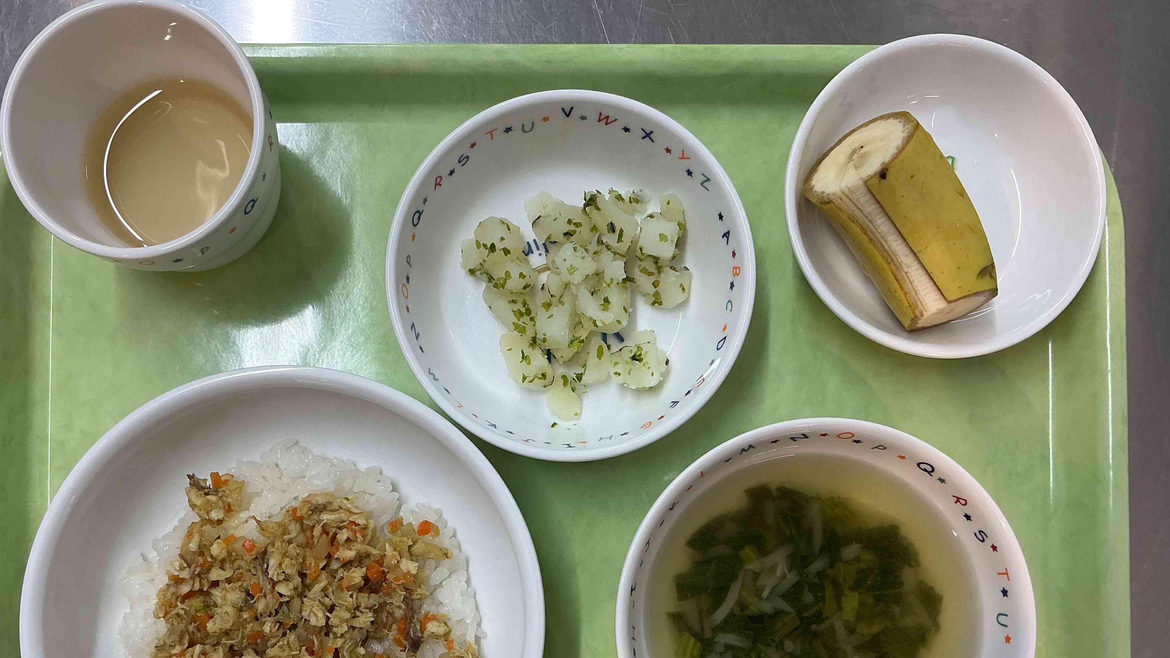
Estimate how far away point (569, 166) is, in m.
0.336
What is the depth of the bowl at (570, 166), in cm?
35.4
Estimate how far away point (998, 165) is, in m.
0.338
